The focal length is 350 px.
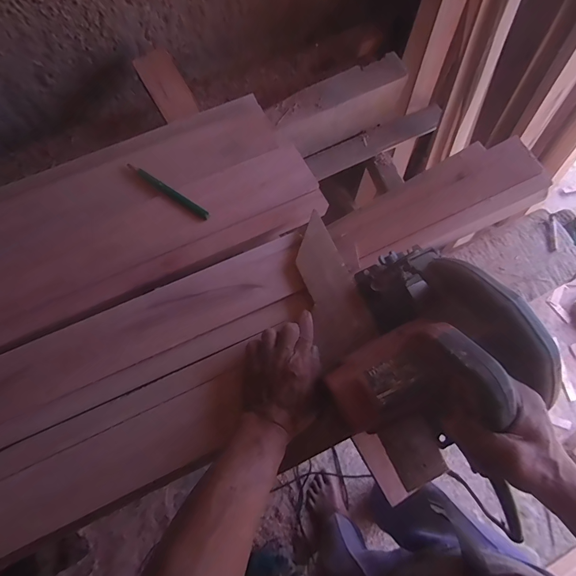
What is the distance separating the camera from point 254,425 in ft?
1.312

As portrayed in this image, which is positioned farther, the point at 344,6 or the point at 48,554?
the point at 48,554

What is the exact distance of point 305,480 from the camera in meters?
1.140

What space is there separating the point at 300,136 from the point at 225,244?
32.6 centimetres

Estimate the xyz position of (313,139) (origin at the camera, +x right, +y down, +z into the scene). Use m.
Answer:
(0.053, -0.308, 0.734)

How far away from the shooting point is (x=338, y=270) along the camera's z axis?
0.485 meters

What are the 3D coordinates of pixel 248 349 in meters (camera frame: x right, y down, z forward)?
(-0.051, 0.079, 0.455)

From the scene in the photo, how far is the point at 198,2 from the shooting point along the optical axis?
646mm

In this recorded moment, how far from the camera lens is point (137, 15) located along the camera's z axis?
61.4cm

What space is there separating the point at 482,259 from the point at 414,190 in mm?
177

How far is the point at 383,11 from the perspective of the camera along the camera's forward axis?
2.521 feet

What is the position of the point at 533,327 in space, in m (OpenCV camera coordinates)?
(0.240, 0.039, 0.347)

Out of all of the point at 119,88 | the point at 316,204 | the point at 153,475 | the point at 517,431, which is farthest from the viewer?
the point at 119,88

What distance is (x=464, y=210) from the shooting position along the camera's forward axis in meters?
0.605

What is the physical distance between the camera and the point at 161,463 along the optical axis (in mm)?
440

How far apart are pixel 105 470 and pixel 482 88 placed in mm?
869

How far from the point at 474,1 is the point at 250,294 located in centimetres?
66.6

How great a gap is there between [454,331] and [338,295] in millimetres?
159

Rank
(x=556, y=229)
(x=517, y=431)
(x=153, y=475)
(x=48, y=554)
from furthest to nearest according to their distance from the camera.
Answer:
(x=48, y=554) → (x=556, y=229) → (x=153, y=475) → (x=517, y=431)

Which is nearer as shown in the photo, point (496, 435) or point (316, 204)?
point (496, 435)

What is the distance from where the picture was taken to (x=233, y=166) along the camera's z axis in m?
0.513

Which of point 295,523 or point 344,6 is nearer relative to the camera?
point 344,6

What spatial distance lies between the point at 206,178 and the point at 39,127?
46.4cm
